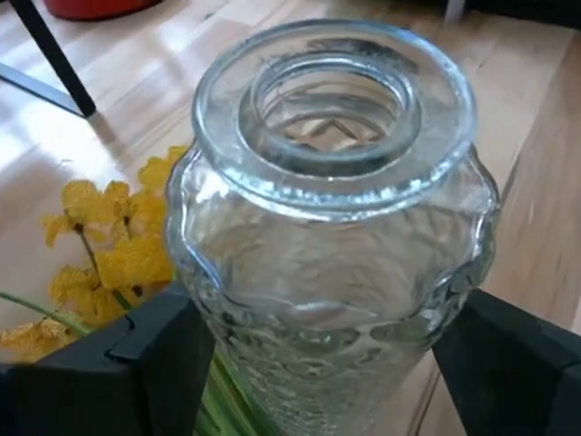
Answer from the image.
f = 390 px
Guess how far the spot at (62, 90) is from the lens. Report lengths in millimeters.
208 millimeters
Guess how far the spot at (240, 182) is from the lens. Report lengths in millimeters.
62 millimeters
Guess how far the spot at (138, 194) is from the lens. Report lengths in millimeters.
161 millimeters
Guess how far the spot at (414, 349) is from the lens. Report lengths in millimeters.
69 millimeters
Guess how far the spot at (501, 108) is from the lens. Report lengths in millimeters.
157 millimeters
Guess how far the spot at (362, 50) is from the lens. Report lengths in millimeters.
72 millimeters
